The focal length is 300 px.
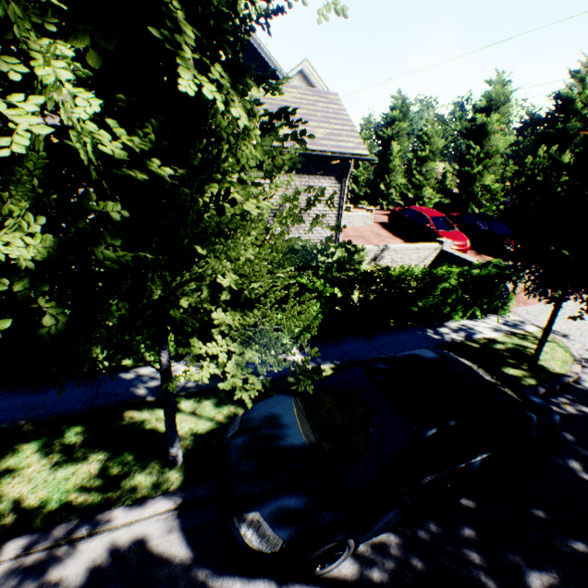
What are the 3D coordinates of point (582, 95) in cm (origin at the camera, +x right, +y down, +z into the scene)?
(1606, -1102, 1640)

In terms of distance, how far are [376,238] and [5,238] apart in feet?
49.8

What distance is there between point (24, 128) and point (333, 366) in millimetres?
6409

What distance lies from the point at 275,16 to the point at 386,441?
4393 millimetres

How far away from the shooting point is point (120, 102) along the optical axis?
187 cm

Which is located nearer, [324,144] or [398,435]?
[398,435]

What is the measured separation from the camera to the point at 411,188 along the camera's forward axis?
28.9 m

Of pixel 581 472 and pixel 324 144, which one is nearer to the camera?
pixel 581 472

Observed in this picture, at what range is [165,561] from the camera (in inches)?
134

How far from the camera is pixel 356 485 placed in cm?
320

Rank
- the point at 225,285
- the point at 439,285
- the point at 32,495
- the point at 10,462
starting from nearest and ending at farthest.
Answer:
the point at 225,285 → the point at 32,495 → the point at 10,462 → the point at 439,285

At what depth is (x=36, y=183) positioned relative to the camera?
199 centimetres

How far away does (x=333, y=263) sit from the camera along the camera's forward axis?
3.41m

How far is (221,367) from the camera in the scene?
3196mm

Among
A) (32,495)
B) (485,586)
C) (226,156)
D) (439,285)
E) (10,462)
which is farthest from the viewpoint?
(439,285)

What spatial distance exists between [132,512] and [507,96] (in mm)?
28865

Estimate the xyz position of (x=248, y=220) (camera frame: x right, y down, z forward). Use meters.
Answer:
(-0.57, -0.91, 3.66)

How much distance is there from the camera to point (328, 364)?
273 inches

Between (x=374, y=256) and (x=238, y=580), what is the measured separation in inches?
424

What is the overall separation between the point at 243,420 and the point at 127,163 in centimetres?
340

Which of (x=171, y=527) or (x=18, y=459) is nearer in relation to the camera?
(x=171, y=527)

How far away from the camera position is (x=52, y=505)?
12.4 ft

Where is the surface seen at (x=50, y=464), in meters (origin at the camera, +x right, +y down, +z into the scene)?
(-3.51, 2.46, 4.27)
